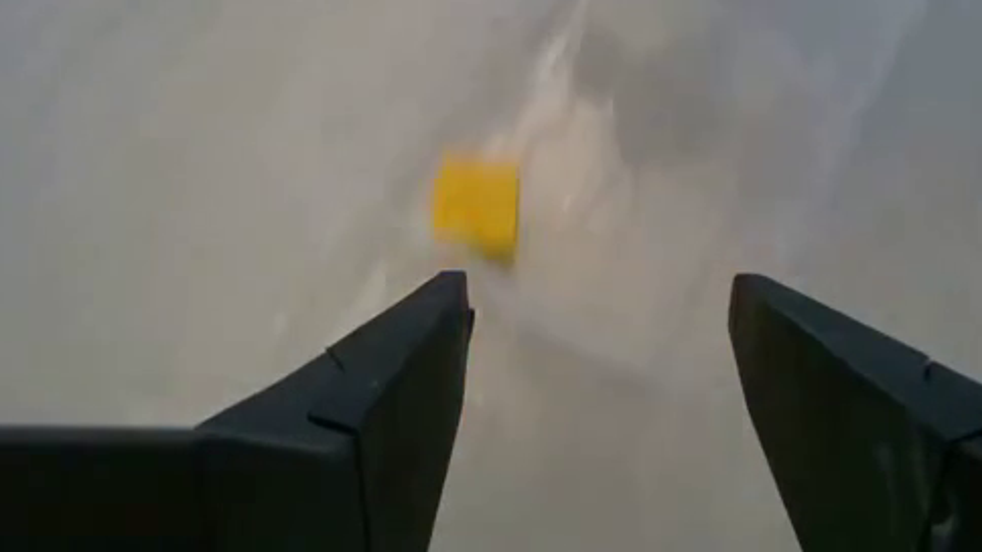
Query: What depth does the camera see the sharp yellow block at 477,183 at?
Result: 233 mm
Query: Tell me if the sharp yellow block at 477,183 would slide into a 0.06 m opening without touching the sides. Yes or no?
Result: Yes
